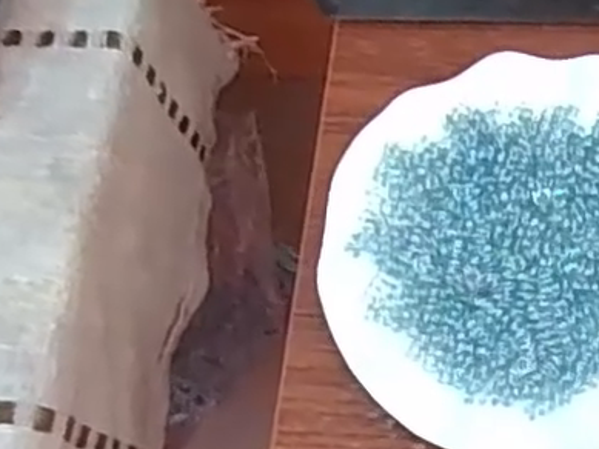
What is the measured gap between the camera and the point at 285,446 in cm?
39.2

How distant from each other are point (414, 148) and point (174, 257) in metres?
0.212

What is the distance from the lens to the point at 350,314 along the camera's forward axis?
0.382 metres

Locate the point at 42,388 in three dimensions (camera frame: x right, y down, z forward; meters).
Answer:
(-0.109, 0.075, 0.456)

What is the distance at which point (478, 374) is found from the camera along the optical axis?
35.9cm

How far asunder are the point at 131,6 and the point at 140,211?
0.360 ft

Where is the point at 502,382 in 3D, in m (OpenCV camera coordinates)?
(0.080, 0.063, 0.356)

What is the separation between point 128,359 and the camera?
1.724ft

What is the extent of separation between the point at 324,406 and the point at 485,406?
0.257 feet

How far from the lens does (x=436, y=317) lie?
1.227 feet

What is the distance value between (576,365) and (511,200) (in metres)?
0.075

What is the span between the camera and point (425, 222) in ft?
1.282

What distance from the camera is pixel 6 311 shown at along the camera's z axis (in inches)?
18.49

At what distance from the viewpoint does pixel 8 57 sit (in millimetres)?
533

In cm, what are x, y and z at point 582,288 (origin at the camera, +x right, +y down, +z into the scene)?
(11.4, 2.6, 35.8)

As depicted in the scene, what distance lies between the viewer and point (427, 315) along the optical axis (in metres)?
0.375

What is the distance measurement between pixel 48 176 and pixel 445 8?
210 mm
